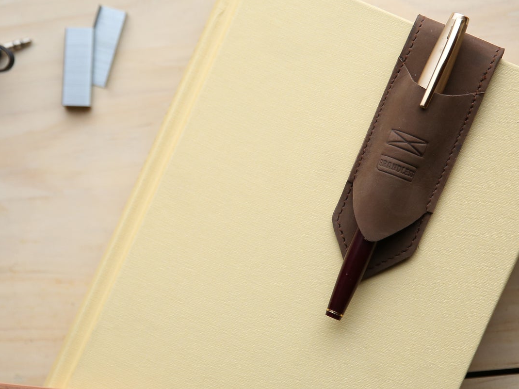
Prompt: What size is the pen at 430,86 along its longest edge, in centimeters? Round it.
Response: I make the pen at 430,86 about 13 cm.

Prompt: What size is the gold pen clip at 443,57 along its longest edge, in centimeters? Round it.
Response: I make the gold pen clip at 443,57 about 4 cm.

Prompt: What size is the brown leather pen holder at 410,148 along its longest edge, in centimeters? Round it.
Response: I make the brown leather pen holder at 410,148 about 10 cm.

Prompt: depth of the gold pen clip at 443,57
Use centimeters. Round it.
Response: Around 32 cm.

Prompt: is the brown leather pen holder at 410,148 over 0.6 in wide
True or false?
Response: True

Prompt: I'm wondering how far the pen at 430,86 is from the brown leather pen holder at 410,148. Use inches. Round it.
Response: Looks like 1 in.

